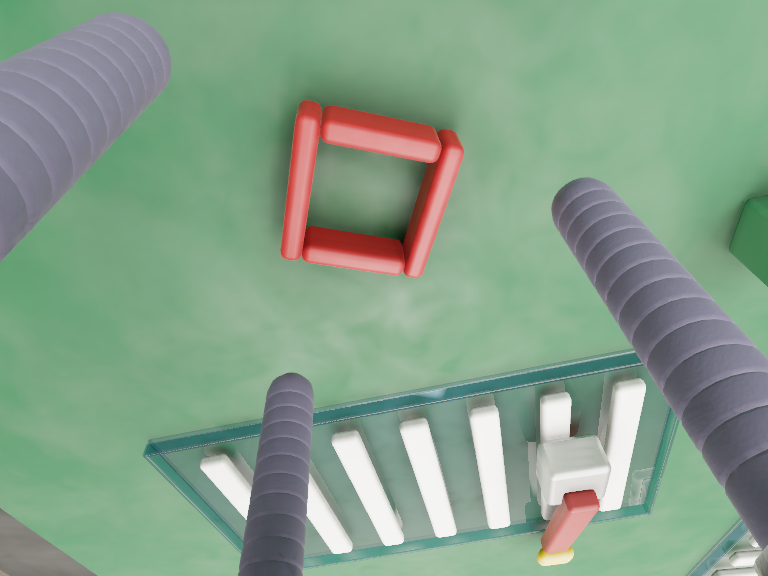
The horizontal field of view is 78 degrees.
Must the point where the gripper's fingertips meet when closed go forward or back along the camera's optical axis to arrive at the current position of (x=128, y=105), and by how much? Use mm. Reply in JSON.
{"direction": "back", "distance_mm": 59}

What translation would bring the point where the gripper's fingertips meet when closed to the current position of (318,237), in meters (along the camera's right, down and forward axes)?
(-0.014, -0.004, 0.043)

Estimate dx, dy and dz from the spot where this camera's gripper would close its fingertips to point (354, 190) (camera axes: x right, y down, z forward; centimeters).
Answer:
(0.0, -2.2, 4.2)

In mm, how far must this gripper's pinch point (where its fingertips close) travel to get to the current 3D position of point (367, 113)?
48

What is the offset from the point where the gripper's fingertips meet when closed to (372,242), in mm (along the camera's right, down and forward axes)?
(7, -3, 49)

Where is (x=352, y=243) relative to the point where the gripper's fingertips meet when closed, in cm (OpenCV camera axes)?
(-0.1, -0.2, 4.5)

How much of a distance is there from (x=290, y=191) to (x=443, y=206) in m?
0.053

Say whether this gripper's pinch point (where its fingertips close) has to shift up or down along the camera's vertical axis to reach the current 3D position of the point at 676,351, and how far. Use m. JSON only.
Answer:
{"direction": "down", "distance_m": 0.026}

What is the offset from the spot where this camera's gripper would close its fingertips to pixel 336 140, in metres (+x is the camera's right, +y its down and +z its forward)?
(-0.004, -0.031, 0.011)

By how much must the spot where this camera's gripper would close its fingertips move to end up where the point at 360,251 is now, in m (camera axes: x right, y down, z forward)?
(0.002, 0.001, 0.042)

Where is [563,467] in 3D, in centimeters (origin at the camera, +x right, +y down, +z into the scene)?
(9.8, 9.8, 26.0)

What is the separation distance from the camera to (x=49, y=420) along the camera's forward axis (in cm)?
25.6

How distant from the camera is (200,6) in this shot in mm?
141

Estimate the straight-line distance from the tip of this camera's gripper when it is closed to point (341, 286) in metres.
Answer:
0.073

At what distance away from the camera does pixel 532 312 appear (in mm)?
228

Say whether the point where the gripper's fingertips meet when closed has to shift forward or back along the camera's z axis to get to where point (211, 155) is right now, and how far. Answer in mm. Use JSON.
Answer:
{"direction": "forward", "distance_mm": 30}

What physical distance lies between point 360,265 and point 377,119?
0.053 meters

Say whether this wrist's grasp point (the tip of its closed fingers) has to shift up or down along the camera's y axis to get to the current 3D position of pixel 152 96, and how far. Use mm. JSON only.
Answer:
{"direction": "up", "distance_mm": 22}

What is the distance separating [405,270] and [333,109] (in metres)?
0.065

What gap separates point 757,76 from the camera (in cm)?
16.4
